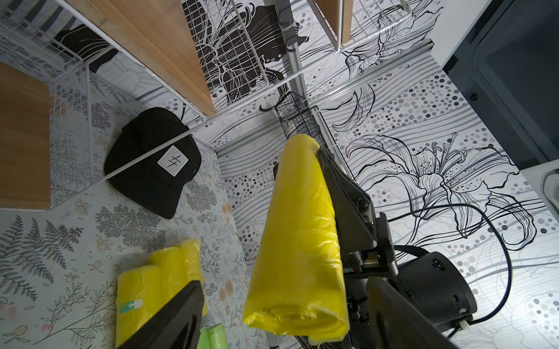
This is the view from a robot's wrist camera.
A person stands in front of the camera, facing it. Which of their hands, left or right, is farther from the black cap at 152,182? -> left
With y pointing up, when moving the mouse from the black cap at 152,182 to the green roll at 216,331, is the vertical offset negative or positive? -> negative
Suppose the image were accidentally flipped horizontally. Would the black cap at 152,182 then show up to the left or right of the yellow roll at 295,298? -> right
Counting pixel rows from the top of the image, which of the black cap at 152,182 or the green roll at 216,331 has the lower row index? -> the black cap
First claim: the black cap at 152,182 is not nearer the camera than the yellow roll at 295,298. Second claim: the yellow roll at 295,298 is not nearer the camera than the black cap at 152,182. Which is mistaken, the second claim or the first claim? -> the second claim
